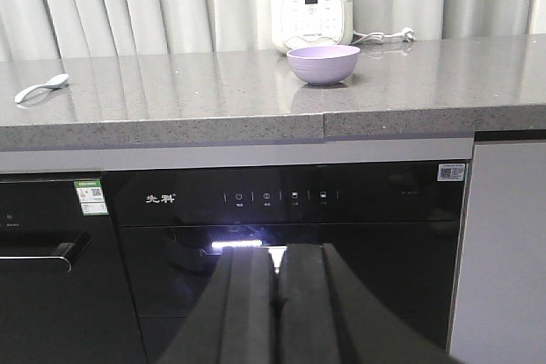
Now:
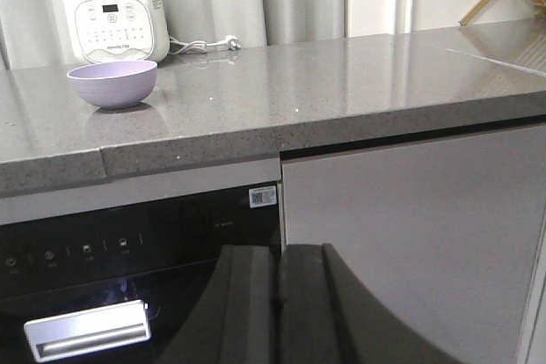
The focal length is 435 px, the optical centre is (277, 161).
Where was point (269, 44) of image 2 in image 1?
[444, 38]
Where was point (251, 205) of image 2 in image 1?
[439, 178]
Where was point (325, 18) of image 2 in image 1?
[506, 14]
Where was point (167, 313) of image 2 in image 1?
[347, 263]
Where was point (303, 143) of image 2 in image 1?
[501, 126]
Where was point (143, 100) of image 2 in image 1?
[342, 80]
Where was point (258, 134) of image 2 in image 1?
[458, 113]
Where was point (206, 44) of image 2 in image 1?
[383, 35]
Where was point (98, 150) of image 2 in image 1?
[322, 115]
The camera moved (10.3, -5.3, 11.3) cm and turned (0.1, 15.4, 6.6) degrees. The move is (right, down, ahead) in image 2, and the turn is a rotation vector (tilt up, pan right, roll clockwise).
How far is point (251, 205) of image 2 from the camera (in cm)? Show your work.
Match in image 1: (439, 178)
Lens distortion: small
With the camera's turn undone = (439, 178) rotated by (-0.1, -15.4, -6.6) degrees = (316, 167)
Shift in x = 316 - 251 = 65 px
Pixels from centre = 316 - 277 = 39 px
Depth = (focal length · move right - pixels from centre · move ahead) / shift = (435 · 10.3 - 39 · 11.3) / 65 = (4480.5 - 440.7) / 65 = 4039.8 / 65 = 62.2 cm
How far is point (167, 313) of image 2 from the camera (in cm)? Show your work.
Match in image 1: (347, 263)
Lens distortion: small
With the camera's turn undone = (347, 263) rotated by (-0.1, -15.4, -6.6) degrees = (241, 261)
Shift in x = 241 - 167 = 74 px
Pixels from centre = 241 - 277 = -36 px
Depth = (focal length · move right - pixels from centre · move ahead) / shift = (435 · 10.3 - (-36) · 11.3) / 74 = (4480.5 - (-406.8)) / 74 = 4887.3 / 74 = 66.0 cm
